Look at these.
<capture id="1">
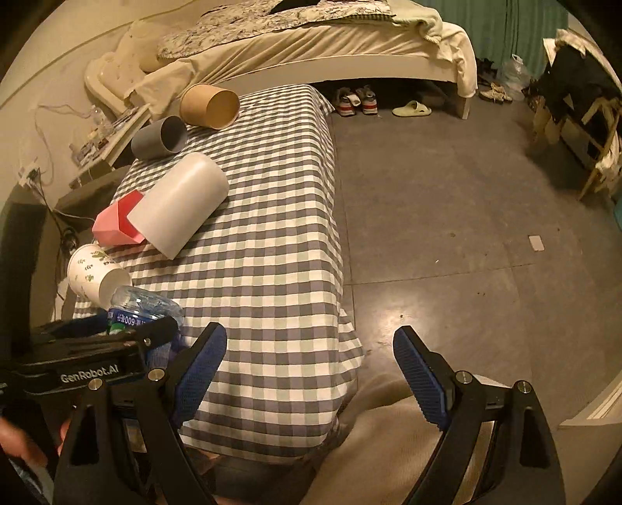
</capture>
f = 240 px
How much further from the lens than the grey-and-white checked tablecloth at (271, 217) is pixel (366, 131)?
82.6cm
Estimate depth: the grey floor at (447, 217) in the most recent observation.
76.2cm
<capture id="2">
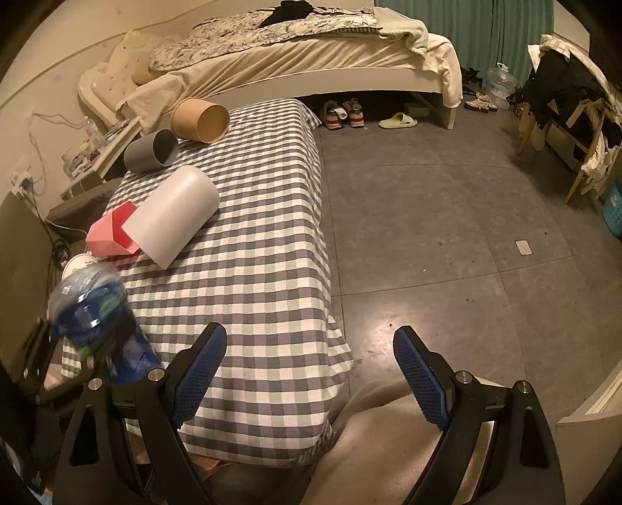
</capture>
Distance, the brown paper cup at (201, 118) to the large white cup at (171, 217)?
22.3cm
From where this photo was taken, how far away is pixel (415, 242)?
78.1cm
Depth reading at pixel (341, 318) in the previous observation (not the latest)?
20.2cm
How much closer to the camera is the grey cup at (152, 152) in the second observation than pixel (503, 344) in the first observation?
22.6cm
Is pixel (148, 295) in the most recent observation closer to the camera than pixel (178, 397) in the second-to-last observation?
no
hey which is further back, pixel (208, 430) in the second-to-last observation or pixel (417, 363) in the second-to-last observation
pixel (208, 430) in the second-to-last observation
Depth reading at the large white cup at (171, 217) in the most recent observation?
19.9cm
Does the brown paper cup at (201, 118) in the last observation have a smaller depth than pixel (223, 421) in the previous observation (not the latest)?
no
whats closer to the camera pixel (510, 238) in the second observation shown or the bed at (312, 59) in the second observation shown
pixel (510, 238) in the second observation shown
